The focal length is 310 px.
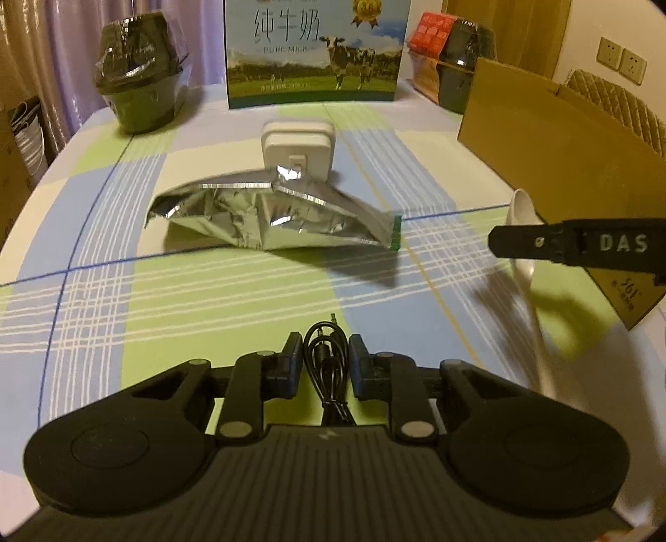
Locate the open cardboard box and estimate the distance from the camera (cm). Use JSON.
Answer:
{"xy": [561, 166], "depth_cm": 23.7}

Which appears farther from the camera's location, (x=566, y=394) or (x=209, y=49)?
(x=209, y=49)

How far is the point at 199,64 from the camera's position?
1048 mm

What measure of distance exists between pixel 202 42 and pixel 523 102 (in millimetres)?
1280

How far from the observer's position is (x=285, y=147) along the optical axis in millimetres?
238

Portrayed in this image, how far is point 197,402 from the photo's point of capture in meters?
0.076

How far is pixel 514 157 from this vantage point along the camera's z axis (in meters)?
0.299

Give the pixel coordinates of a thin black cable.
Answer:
(327, 358)

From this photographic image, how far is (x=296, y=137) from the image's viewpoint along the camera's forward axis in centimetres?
23.7

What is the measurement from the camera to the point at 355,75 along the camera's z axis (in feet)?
1.359

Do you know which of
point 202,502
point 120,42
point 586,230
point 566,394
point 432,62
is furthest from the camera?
point 432,62

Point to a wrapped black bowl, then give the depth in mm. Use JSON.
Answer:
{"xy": [139, 84], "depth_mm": 282}

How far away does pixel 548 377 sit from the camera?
6.47 inches

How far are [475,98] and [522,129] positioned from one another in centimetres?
8.6

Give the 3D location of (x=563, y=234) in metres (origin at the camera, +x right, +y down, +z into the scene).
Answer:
(0.096, -0.012, 0.100)

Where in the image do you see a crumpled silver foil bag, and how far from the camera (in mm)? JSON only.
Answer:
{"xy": [271, 220], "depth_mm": 201}

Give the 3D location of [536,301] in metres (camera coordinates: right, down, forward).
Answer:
(0.168, 0.029, 0.209)

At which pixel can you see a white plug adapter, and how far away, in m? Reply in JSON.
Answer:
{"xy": [298, 144], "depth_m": 0.235}

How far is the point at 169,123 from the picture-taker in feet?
1.226

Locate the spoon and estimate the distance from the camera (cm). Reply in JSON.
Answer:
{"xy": [520, 208], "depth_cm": 16.6}

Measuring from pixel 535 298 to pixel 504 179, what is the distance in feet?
0.591

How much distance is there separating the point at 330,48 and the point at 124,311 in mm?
420

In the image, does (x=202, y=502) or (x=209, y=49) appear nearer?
(x=202, y=502)
